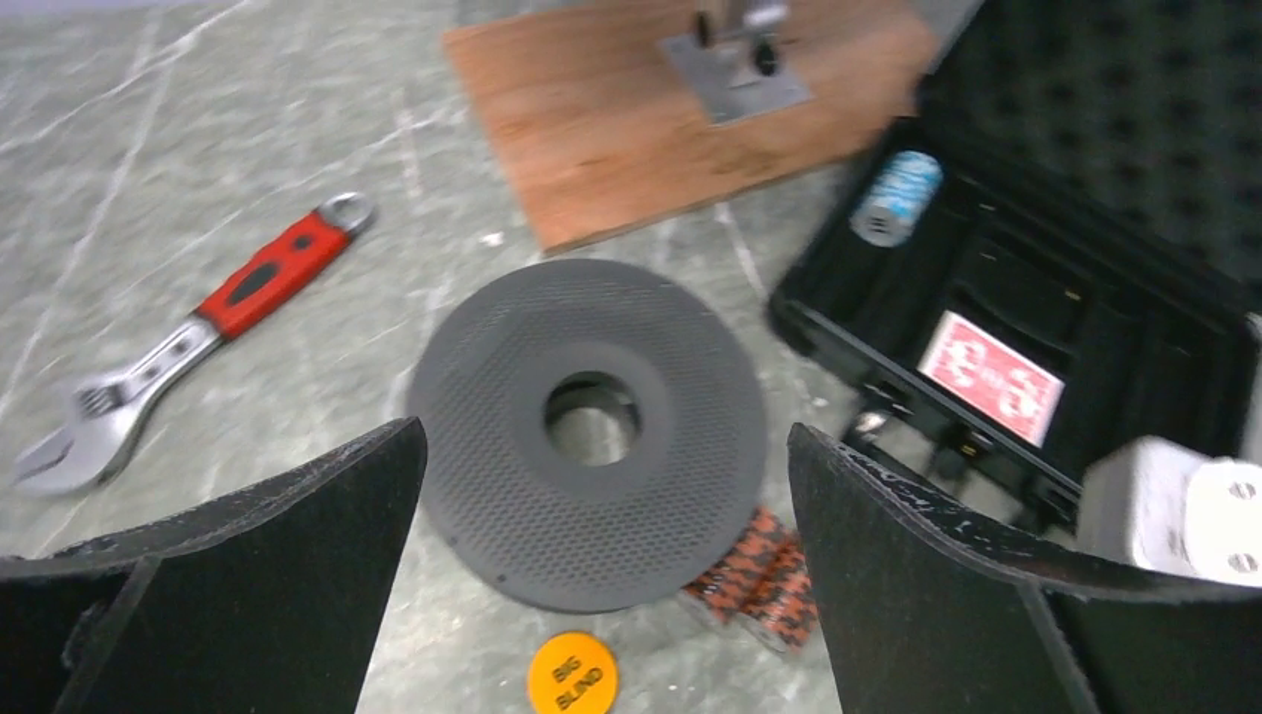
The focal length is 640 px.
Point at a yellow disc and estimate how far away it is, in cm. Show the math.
Location: (572, 677)
Edge pixels: (529, 673), (616, 673)
Apparent size = 616 - 529 = 87 px
True size ≈ 4.9 cm
Distance = focal length · true size / apparent size = 640 · 4.9 / 87 = 36.0 cm
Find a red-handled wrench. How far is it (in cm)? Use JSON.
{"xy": [81, 454], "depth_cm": 35.7}
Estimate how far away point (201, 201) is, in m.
0.440
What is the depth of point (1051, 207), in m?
0.486
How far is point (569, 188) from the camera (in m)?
0.475
